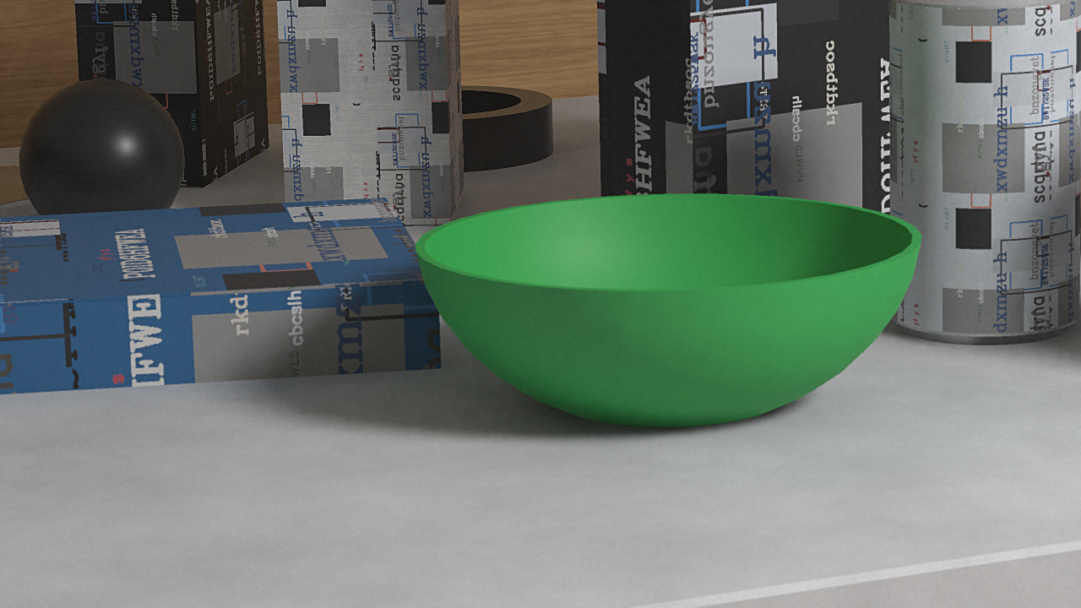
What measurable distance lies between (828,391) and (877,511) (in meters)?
0.148

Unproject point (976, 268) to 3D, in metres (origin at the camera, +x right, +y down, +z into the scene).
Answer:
(0.149, -0.012, 1.210)

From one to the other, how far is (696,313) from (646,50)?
285 millimetres

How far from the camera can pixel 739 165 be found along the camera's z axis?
4.367 feet

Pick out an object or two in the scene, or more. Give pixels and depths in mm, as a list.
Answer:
- bowl (669, 331): 1067 mm

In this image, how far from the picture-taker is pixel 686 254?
1215 mm

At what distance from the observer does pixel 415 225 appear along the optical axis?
146.1 cm

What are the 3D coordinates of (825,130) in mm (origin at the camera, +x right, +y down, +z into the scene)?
(109, -66, 1352)

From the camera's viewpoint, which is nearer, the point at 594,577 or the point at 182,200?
the point at 594,577

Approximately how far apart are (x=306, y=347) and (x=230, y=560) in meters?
0.222

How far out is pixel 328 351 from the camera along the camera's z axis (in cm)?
119.8

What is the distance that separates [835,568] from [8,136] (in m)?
1.022

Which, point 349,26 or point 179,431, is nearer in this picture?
point 179,431

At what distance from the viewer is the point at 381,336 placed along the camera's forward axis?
119.9cm

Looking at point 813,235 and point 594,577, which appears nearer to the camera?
point 594,577

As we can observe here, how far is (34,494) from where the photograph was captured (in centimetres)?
105.6

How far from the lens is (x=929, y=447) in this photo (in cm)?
108.5

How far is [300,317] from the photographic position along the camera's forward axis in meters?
1.194
